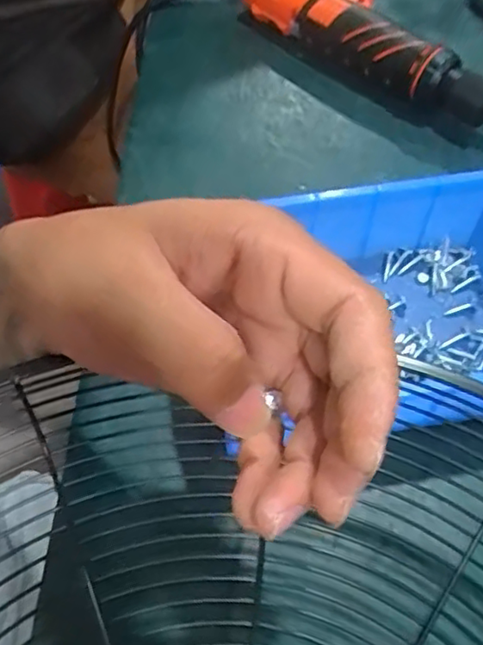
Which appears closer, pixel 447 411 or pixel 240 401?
pixel 240 401

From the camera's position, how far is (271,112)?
48.8 centimetres

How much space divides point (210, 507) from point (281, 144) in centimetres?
27.6

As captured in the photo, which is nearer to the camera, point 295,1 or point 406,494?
point 406,494

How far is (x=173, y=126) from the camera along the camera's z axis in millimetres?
502

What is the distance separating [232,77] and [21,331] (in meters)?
0.34

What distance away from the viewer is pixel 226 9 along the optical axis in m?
0.57

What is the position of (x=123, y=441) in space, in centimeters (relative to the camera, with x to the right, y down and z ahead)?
(-6.6, 6.7, 34.7)

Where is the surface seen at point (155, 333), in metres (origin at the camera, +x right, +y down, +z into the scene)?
(-0.025, 0.003, 0.184)

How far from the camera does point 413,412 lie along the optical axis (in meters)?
0.34

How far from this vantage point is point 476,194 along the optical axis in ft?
1.25

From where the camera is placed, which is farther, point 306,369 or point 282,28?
point 282,28

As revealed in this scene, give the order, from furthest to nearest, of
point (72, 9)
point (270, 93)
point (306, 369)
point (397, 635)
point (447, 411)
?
point (72, 9) → point (270, 93) → point (447, 411) → point (397, 635) → point (306, 369)

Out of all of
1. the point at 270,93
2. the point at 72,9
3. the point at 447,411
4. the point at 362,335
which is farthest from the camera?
the point at 72,9

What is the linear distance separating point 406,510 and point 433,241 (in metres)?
0.17

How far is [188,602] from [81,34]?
2.226 feet

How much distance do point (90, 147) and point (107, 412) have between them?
0.52m

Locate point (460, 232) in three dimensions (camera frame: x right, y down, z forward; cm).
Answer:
(13.4, -5.5, 40.4)

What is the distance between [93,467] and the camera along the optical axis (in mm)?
343

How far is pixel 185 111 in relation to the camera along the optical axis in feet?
1.68

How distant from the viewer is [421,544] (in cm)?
31.9

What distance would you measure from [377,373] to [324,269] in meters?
0.04

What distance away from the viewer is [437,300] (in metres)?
0.39
